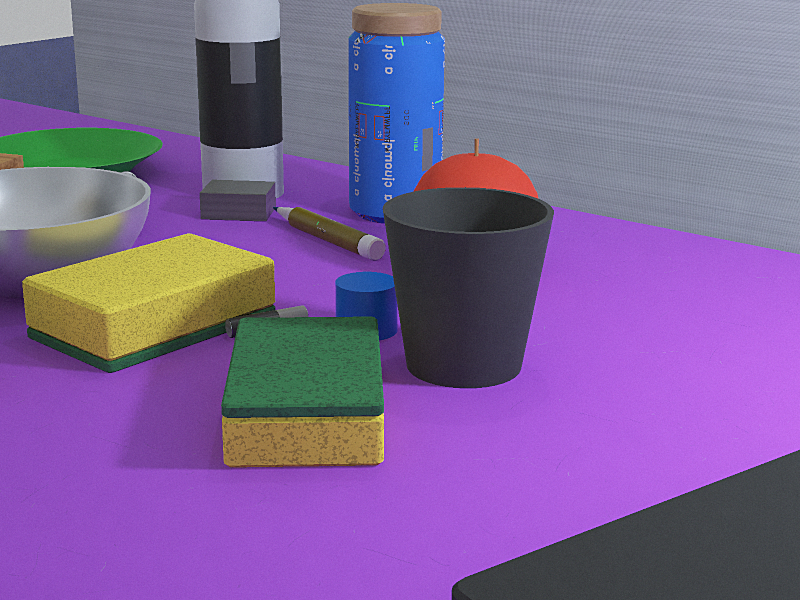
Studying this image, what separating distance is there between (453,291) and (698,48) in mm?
574

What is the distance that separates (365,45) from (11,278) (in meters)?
0.281

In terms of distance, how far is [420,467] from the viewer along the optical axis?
20.85 inches

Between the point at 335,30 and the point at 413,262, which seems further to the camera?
the point at 335,30

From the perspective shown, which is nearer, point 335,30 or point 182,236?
point 182,236

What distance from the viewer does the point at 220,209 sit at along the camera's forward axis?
0.871 meters

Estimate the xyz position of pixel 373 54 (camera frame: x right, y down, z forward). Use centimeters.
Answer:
(-1.7, -16.0, 82.6)

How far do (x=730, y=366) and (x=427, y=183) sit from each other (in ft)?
0.684

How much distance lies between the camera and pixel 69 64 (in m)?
5.425

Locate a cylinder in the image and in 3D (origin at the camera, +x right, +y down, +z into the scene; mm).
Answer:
(368, 299), at (-16, 0, 655)

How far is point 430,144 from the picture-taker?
853 millimetres

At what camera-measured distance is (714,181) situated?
3.578 ft

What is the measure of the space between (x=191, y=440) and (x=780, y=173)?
667 mm

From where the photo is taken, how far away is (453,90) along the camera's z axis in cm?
123.1

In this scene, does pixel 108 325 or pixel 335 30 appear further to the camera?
pixel 335 30

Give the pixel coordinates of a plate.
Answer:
[82, 148]

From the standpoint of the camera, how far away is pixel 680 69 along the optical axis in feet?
3.550

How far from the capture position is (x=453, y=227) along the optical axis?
0.645m

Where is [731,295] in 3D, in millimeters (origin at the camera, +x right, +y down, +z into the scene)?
(192, -3, 735)
